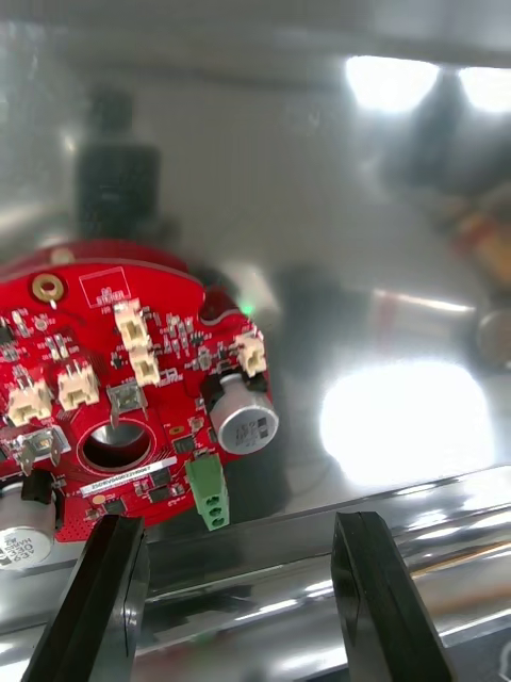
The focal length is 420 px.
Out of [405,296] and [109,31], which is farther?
[405,296]

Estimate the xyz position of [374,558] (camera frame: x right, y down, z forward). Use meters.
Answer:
(0.026, 0.046, 0.084)

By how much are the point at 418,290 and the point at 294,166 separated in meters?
0.059

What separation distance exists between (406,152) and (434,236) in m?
0.028

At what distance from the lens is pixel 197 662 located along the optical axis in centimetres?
15.0

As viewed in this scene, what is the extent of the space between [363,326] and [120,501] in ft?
0.304

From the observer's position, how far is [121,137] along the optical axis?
98 millimetres

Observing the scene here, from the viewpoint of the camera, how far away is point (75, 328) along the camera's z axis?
9.5 centimetres

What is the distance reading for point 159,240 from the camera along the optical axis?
109 mm

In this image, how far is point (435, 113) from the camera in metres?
0.117

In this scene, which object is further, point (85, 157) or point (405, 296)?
point (405, 296)

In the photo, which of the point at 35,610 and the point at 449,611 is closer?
the point at 35,610

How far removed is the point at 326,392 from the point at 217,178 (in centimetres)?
7.7

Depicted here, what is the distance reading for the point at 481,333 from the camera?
0.495 ft

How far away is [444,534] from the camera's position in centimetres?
18.3

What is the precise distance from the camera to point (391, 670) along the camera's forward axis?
6.2 cm

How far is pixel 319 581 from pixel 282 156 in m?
0.161

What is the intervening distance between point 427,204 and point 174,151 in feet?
0.252

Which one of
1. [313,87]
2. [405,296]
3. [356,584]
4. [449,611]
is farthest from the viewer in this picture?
[449,611]

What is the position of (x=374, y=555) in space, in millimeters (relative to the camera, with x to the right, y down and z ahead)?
(26, 46, 85)

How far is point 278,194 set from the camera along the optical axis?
0.370 ft

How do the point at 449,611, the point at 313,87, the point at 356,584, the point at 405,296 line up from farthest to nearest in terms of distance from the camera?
the point at 449,611, the point at 405,296, the point at 313,87, the point at 356,584

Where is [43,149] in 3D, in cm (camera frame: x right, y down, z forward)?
(-4.6, -4.1, 9.4)
